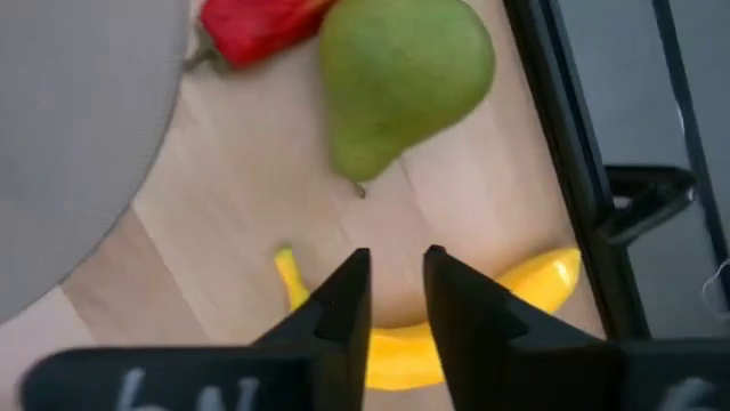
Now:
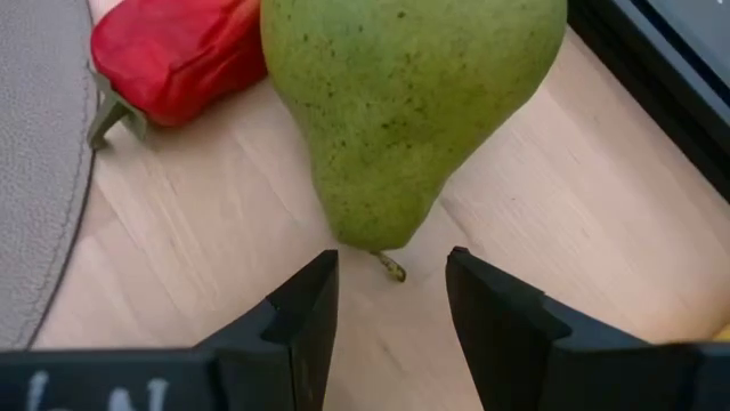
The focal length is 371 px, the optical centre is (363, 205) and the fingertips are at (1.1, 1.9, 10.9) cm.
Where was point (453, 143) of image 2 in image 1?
[413, 138]
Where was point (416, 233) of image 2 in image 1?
[379, 176]
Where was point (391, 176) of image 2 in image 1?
[374, 147]
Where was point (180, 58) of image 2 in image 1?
[259, 33]
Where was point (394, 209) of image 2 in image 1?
[371, 163]
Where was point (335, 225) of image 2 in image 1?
[335, 163]
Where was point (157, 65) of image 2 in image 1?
[245, 35]
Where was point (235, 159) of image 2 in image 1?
[276, 96]
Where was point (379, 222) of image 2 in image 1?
[361, 168]
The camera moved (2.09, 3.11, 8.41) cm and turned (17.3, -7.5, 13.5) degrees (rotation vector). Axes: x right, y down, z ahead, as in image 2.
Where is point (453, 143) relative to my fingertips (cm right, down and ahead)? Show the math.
Same point in image 1: (413, 138)
Lens distortion: small
Corrected for the turn = (413, 138) rotated by (-17.3, 7.5, -13.5) degrees = (458, 234)
Shift in y = 234 − 143 = 91 px
Pixels from centre = 234 − 205 = 29 px
Depth = (focal length × move down − pixels from centre × move ahead) / shift = (371 × 3.11 − 29 × 8.41) / 91 = (1153.81 − 243.89) / 91 = 909.92 / 91 = 10.0 cm
Right of the camera = (x − centre x) × depth / focal length = (453 − 363) × 10.0 / 371 = 2.4 cm
Down from the camera = (y − centre y) × depth / focal length = (143 − 205) × 10.0 / 371 = -1.7 cm
Offset = (right, down, depth) − fingertips = (2.4, -1.7, 10.0) − (1.1, 1.9, 10.9) = (1.3, -3.6, -0.9) cm
Would closing now pinch that exact spot? no
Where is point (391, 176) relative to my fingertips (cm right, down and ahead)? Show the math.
Same point in image 1: (374, 147)
Lens distortion: small
Corrected for the turn = (374, 147) rotated by (-17.3, 7.5, -13.5) degrees = (422, 252)
Shift in y = 252 − 176 = 76 px
Pixels from centre = 252 − 205 = 47 px
Depth = (focal length × move down − pixels from centre × move ahead) / shift = (371 × 3.11 − 47 × 8.41) / 76 = (1153.81 − 395.27) / 76 = 758.54 / 76 = 10.0 cm
Right of the camera = (x − centre x) × depth / focal length = (391 − 363) × 10.0 / 371 = 0.8 cm
Down from the camera = (y − centre y) × depth / focal length = (176 − 205) × 10.0 / 371 = -0.8 cm
Offset = (right, down, depth) − fingertips = (0.8, -0.8, 10.0) − (1.1, 1.9, 10.9) = (-0.3, -2.7, -0.9) cm
Would closing now pinch that exact spot? no
